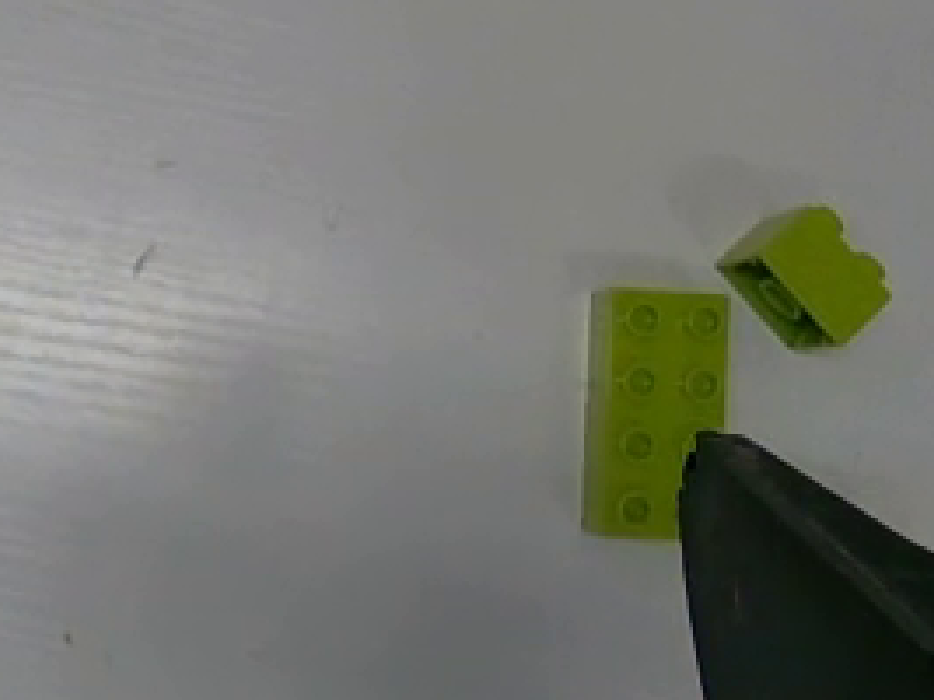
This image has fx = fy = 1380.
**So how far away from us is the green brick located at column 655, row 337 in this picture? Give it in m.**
It's about 0.35 meters away.

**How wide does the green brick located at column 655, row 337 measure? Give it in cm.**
The green brick located at column 655, row 337: about 3 centimeters.

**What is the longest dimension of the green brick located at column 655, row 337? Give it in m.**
Somewhere around 0.06 meters.

